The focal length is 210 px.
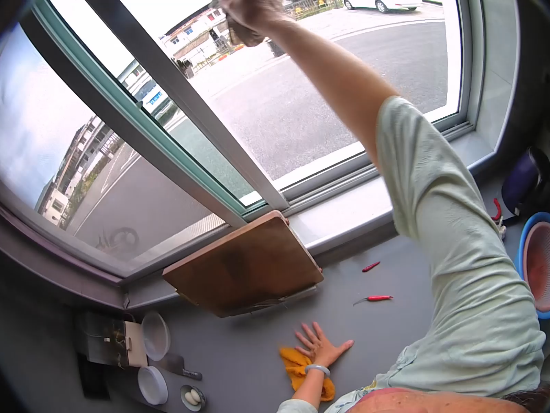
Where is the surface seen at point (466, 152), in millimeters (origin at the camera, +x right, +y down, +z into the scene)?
(711, -207, 532)

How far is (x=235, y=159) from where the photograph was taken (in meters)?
0.47

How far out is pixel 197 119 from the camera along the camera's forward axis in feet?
1.23

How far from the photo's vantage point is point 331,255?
69.2 cm

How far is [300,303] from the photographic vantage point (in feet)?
2.04

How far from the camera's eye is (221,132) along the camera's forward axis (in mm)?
410

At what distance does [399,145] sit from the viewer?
161mm

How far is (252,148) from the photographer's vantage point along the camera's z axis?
2.57 metres

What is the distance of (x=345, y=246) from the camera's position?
654 millimetres

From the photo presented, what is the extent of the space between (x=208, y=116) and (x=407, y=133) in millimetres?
347

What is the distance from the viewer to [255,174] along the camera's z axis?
519 mm

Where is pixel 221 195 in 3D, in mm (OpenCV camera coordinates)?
(-146, -30, 567)

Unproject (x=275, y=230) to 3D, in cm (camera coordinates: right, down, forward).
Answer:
(0.1, 5.2, 46.3)
